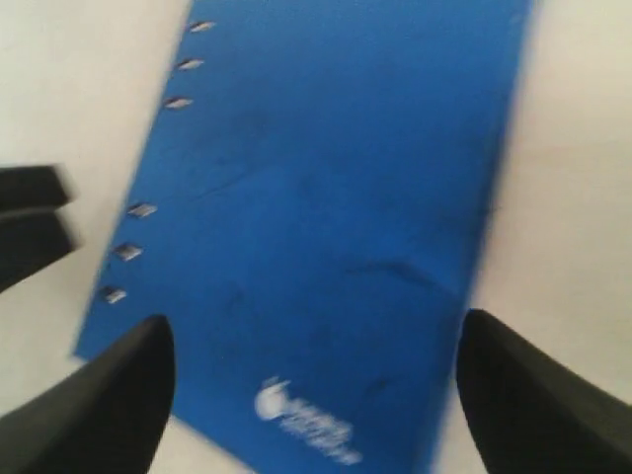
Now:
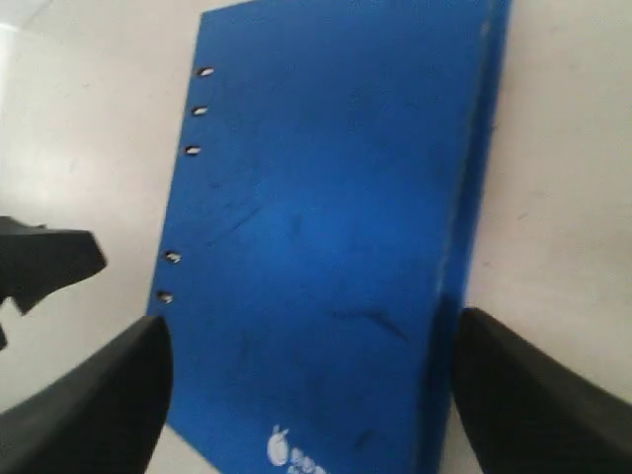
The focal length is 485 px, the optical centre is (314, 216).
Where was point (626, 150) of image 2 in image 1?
out of view
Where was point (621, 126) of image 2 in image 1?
out of view
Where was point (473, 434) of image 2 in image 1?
on the gripper
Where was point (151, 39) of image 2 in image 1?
[135, 22]
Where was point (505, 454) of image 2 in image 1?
on the gripper
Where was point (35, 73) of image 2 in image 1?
out of view
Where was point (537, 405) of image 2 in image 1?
on the gripper
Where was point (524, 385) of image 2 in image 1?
on the gripper
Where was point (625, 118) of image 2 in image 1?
out of view
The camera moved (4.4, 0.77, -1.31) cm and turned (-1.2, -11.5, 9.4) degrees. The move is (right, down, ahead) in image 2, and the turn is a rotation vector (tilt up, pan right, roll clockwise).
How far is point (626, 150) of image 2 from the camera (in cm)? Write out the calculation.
In image 1: out of view, so can't triangulate
Depth ~ 10.0 cm
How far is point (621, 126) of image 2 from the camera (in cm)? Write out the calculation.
In image 1: out of view, so can't triangulate
Depth ~ 10.1 cm
